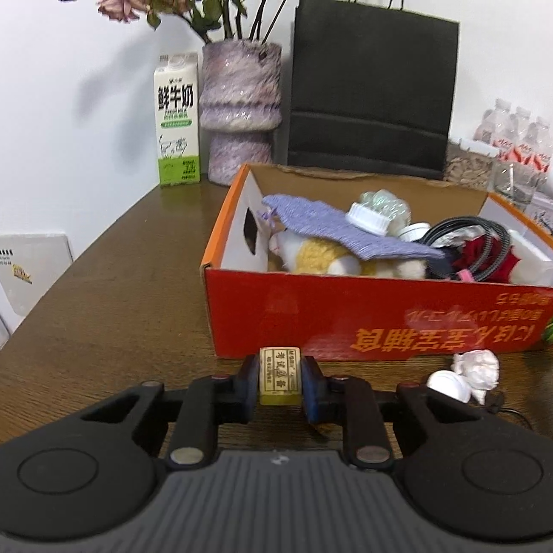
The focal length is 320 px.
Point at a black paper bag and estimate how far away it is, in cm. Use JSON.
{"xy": [369, 89], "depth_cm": 40.3}
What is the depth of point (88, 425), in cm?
6.2
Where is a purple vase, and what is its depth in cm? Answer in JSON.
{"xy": [241, 115], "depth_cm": 42.4}
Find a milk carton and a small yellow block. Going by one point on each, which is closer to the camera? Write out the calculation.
Milk carton: pixel (178, 123), depth: about 46.1 cm
Small yellow block: pixel (280, 374), depth: about 13.1 cm
Depths: 13.1 < 46.1
Answer: small yellow block
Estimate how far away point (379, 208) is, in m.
0.326
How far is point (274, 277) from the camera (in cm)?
16.4
